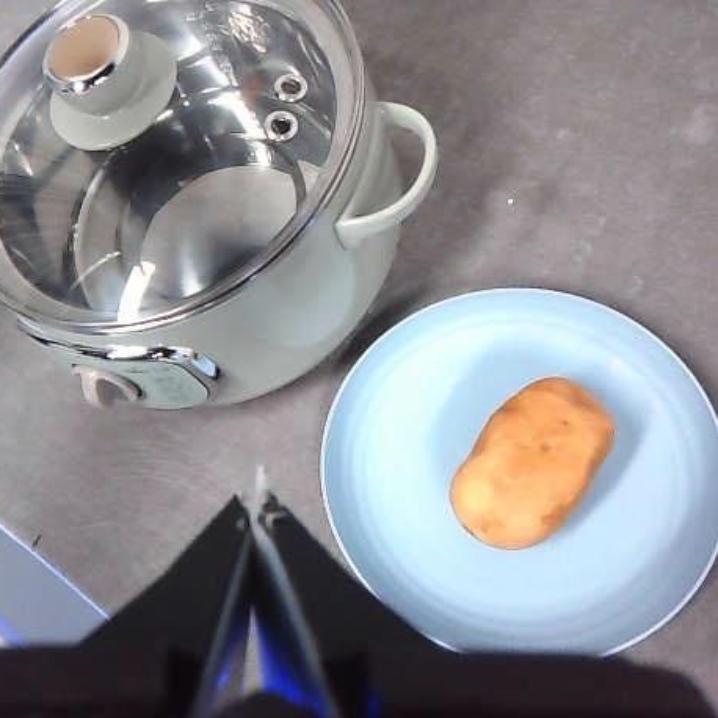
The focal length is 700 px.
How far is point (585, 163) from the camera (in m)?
0.443
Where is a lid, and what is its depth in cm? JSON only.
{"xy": [151, 148], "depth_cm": 48.6}
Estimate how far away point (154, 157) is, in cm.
49.2
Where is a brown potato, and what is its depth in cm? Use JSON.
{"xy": [536, 455], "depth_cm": 33.9}
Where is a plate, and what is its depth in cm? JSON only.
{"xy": [593, 588], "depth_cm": 35.9}
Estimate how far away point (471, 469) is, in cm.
35.1
